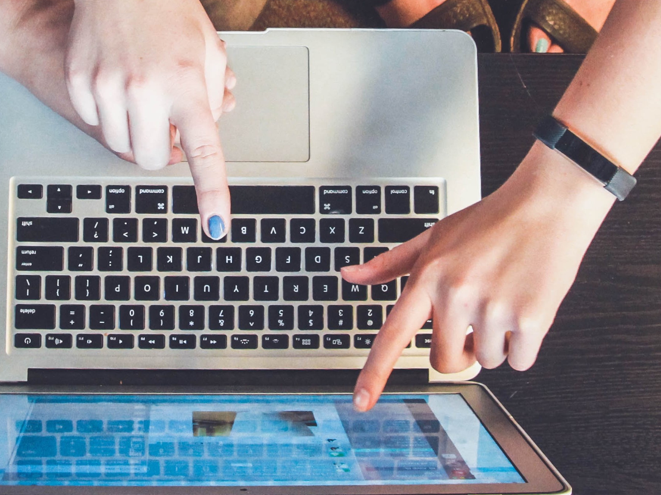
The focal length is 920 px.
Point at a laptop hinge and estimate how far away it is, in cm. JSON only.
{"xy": [212, 376], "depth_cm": 59.1}
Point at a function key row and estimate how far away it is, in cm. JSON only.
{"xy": [242, 197], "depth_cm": 58.7}
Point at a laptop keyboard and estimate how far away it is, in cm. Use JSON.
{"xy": [200, 277], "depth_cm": 58.4}
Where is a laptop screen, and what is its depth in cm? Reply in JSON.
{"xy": [234, 441], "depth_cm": 52.1}
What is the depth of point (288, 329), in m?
0.584
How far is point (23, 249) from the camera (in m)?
0.579
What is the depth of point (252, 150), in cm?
59.5
